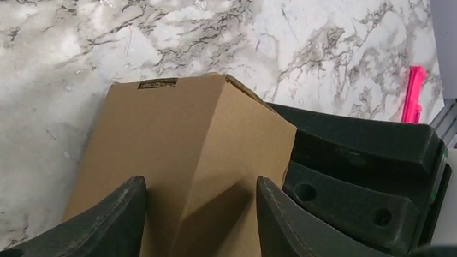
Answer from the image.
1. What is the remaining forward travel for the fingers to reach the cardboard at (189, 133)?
Estimated 0.014 m.
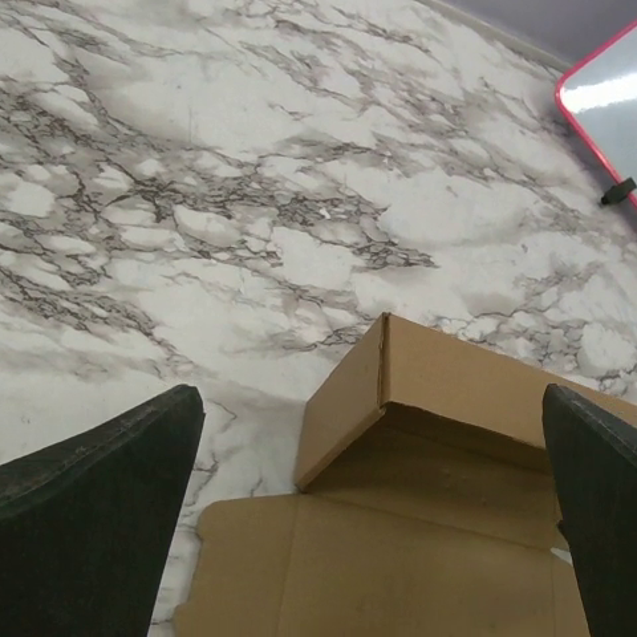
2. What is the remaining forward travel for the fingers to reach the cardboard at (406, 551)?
Estimated 0.026 m.
